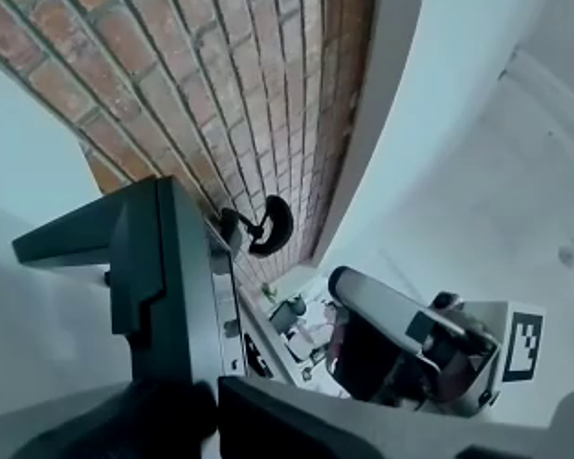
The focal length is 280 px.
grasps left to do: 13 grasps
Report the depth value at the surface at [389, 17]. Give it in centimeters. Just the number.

56.7

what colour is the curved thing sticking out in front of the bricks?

it's black.

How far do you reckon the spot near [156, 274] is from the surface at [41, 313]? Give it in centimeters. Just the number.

8.9

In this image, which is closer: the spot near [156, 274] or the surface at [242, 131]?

spot near [156, 274]

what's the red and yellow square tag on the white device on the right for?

the tag is actually black and white, and its purpose isn't shown.

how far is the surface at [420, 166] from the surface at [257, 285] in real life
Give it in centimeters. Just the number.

155.0

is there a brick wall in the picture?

yes, there's a brick wall in view.

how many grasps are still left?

13 grasps

